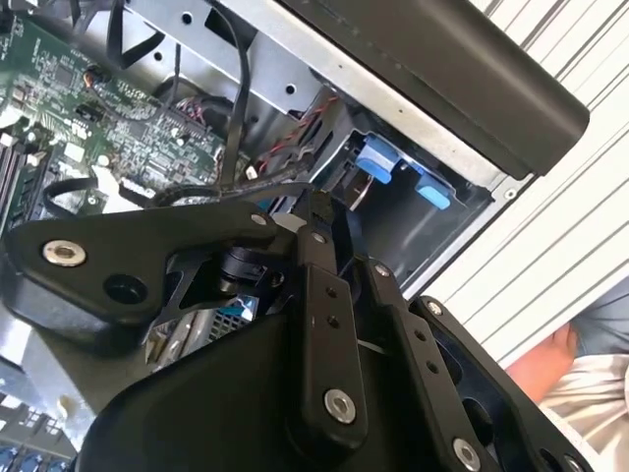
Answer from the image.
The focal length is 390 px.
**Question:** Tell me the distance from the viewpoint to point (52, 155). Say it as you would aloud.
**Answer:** twelve inches

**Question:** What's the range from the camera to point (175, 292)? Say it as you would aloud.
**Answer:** four inches

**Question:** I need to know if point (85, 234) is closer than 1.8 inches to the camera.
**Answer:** no

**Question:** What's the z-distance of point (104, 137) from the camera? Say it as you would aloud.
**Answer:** twelve inches

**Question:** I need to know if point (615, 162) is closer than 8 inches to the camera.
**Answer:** no

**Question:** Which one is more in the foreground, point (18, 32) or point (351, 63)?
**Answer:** point (351, 63)

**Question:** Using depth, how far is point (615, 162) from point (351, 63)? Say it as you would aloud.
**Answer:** thirteen inches

